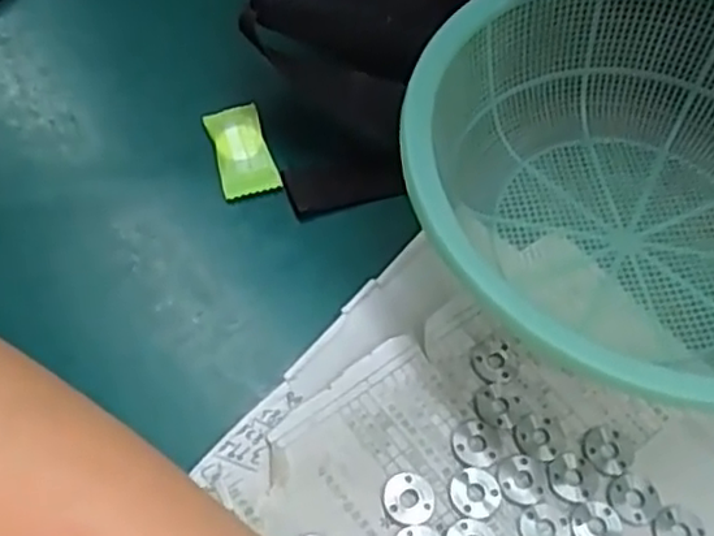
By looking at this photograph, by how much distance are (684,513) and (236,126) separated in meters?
0.229

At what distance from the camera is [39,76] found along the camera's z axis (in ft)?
1.219

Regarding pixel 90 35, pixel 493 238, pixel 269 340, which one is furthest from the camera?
pixel 90 35

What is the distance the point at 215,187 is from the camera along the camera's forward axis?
0.344m

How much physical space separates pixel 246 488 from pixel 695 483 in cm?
15.1

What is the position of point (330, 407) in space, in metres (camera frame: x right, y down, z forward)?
(-0.009, 0.049, 0.289)

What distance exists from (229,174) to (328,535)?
0.150 m

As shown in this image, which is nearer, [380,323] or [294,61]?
[380,323]

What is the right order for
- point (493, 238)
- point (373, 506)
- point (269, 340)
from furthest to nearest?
1. point (493, 238)
2. point (269, 340)
3. point (373, 506)

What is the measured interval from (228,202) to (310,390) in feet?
0.298

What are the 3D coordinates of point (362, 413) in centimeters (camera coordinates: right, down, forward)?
(0.2, 5.1, 28.9)

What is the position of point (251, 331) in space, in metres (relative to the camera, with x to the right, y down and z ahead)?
(-0.039, 0.023, 0.307)

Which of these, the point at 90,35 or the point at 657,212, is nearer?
the point at 657,212

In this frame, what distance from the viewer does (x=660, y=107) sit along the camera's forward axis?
1.181ft

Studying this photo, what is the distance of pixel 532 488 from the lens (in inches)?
10.97

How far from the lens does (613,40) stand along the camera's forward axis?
34.9 centimetres

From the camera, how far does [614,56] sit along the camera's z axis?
354 millimetres

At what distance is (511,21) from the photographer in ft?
1.076

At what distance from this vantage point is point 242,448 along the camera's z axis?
0.282 m

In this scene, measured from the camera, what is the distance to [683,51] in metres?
0.349

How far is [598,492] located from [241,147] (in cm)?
19.3

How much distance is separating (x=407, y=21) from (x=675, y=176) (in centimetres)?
13.2

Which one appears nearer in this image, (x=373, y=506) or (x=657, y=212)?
(x=373, y=506)
